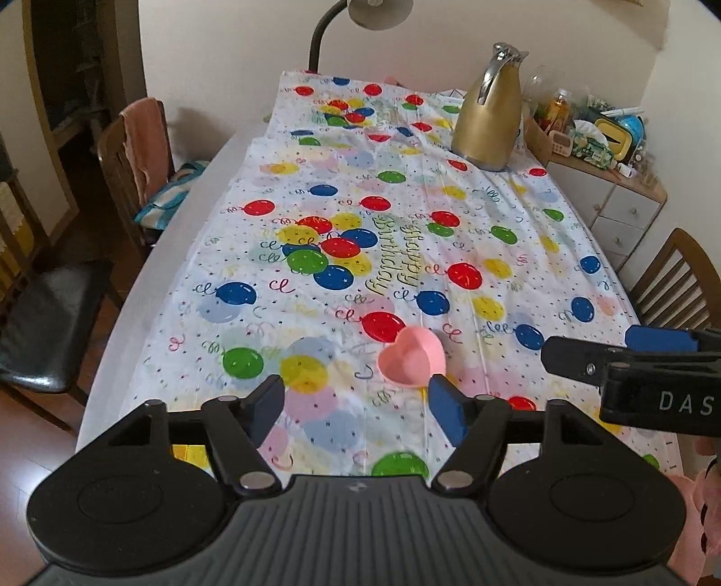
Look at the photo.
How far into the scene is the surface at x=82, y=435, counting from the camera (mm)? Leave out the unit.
249
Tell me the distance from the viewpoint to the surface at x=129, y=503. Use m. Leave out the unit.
0.044
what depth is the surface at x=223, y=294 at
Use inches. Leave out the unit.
15.3
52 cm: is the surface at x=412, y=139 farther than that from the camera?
yes
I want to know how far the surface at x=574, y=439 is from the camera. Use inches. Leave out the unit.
3.0
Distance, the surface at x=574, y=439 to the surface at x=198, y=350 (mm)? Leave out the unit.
350
